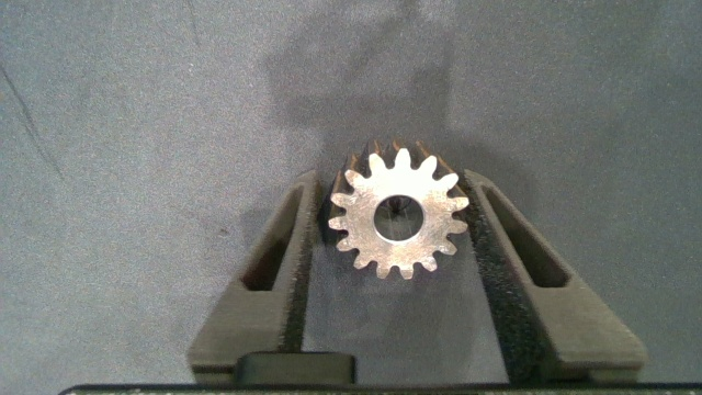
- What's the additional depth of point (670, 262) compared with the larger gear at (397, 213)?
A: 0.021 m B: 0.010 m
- A: 0.021 m
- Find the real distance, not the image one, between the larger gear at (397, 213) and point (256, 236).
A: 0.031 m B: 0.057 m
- B: 0.057 m
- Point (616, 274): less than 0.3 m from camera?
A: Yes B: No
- A: Yes
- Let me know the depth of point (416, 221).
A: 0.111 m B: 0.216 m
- A: 0.111 m
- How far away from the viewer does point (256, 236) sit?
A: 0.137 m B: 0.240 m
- A: 0.137 m
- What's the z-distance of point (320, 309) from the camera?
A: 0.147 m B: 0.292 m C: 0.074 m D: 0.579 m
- A: 0.147 m
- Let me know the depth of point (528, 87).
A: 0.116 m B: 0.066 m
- A: 0.116 m
